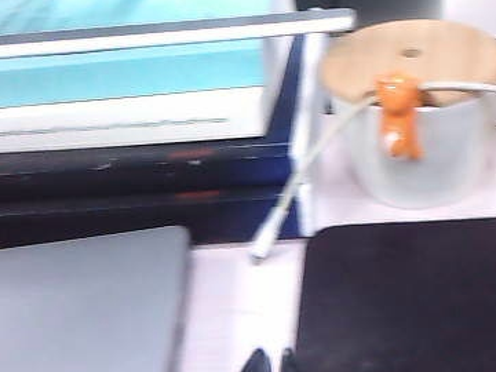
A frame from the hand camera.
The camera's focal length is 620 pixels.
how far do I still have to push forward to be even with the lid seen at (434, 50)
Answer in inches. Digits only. 10.1
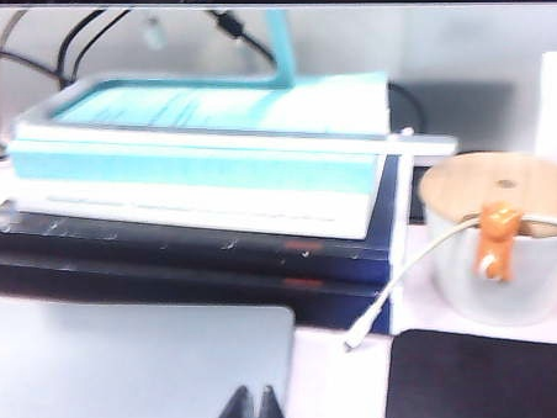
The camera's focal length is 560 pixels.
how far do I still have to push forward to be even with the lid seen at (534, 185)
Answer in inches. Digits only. 9.2
